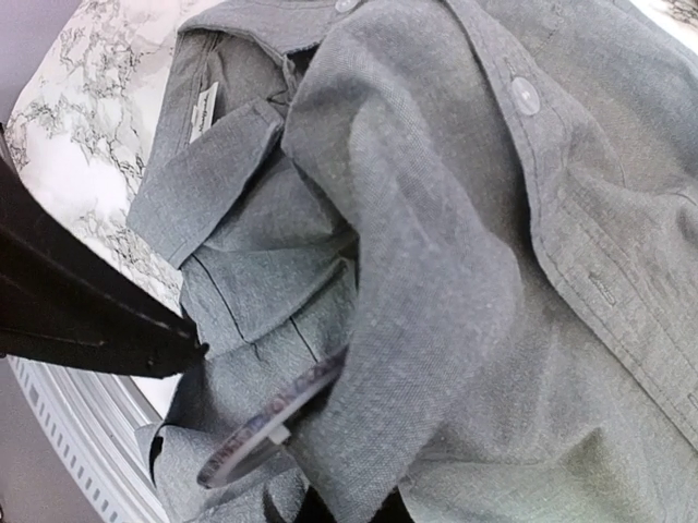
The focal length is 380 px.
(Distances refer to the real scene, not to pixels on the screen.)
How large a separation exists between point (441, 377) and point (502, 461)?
5.8cm

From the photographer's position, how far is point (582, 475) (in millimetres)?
97

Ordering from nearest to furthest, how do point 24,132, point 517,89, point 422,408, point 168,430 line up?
point 422,408, point 517,89, point 168,430, point 24,132

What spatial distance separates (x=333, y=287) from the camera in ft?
0.509

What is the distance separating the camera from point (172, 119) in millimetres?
196

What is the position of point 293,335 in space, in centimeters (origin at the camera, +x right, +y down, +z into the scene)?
(-2.0, 3.3, 15.9)

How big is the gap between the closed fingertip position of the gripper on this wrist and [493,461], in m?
0.046

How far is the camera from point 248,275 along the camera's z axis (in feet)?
0.527

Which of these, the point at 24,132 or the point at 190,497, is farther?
the point at 24,132

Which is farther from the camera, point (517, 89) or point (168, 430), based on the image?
point (168, 430)

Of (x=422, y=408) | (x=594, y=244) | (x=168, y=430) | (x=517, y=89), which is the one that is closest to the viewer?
(x=422, y=408)

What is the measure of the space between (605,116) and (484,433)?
0.138 m

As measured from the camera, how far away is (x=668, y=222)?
0.100m

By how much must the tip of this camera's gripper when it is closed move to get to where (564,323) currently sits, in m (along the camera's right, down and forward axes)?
(0.079, -0.029, 0.024)

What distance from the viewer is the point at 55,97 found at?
265mm

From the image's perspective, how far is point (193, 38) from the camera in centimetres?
19.5

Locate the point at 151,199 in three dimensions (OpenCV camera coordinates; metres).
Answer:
(-0.093, -0.029, 0.169)

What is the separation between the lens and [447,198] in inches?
2.91

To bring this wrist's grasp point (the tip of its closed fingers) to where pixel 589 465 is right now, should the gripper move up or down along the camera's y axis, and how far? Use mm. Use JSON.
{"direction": "down", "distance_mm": 20}

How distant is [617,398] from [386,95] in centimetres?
12.9

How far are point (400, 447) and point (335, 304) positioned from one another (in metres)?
0.095

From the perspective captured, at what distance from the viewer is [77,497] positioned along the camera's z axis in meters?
0.213

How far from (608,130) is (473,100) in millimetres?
91

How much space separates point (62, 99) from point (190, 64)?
17.8cm

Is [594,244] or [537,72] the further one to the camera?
[594,244]

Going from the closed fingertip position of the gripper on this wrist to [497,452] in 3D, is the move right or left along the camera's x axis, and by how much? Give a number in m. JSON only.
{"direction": "right", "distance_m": 0.045}

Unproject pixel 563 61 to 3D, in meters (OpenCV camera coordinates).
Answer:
(0.099, -0.087, 0.131)
